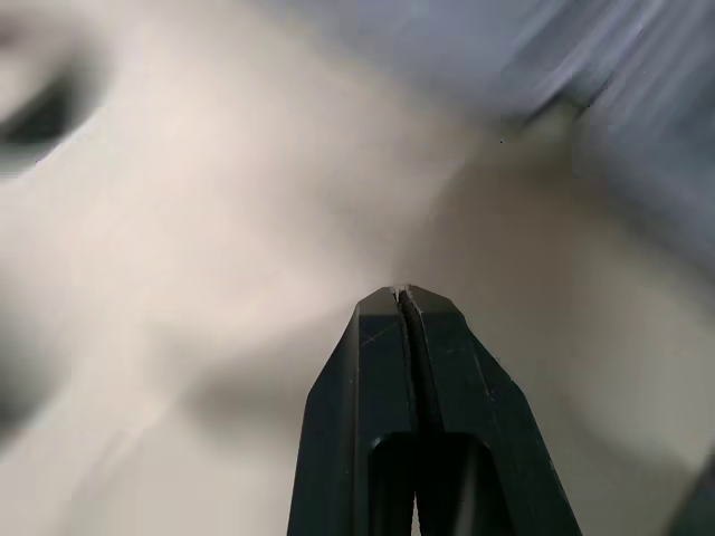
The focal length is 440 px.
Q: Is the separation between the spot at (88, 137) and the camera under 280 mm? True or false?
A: true
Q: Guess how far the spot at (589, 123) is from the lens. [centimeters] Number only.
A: 11.4
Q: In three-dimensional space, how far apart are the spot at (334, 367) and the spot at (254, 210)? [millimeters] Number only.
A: 58
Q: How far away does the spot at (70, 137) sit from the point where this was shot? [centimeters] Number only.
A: 11.7
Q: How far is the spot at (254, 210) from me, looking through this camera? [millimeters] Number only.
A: 113
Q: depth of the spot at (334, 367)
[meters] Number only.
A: 0.070
